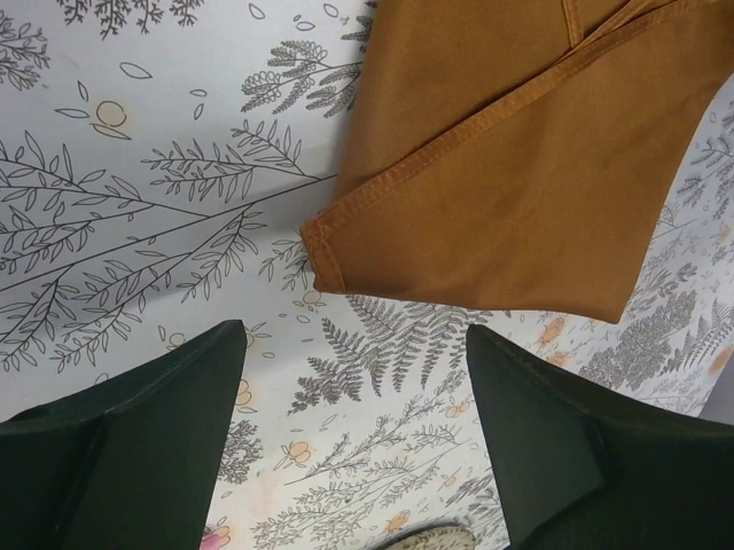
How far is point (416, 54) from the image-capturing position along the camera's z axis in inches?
6.40

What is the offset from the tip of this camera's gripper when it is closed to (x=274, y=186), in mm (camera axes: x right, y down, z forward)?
(-29, -52, 13)

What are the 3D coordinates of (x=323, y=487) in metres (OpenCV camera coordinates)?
(-0.020, 0.121, 0.260)

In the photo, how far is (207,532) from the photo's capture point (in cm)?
23.0

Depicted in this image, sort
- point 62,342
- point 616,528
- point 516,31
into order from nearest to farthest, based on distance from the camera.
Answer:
1. point 616,528
2. point 62,342
3. point 516,31

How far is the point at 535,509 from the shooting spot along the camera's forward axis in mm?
93

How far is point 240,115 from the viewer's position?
0.146 meters

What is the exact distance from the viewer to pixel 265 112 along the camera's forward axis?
150 mm

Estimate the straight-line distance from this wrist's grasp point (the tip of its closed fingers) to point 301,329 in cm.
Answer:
5.5

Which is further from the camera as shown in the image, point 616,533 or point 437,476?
point 437,476

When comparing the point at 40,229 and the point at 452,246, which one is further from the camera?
the point at 452,246

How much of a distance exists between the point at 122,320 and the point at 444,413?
0.652 ft

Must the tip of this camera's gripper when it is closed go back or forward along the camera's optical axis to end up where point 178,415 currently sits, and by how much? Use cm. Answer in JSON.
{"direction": "back", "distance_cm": 5.2}

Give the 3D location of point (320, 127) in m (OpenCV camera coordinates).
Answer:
(-0.013, -0.054, 0.161)

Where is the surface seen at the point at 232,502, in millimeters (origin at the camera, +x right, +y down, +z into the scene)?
(-64, 114, 228)

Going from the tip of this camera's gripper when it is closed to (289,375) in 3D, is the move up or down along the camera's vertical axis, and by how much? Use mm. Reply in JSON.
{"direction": "down", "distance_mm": 26}

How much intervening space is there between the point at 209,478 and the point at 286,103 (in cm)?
11.8

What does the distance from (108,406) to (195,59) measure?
10.4 cm

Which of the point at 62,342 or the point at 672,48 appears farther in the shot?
the point at 672,48

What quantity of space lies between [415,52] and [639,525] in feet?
0.507

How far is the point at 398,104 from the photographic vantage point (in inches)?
6.58

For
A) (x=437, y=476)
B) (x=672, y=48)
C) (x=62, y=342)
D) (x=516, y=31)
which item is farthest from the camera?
(x=437, y=476)

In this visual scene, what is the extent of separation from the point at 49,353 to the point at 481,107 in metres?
0.187

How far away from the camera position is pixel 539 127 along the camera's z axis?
20.5cm

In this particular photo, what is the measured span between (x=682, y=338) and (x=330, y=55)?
1.435 ft

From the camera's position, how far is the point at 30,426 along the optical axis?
6.3 centimetres

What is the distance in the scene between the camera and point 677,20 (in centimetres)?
21.6
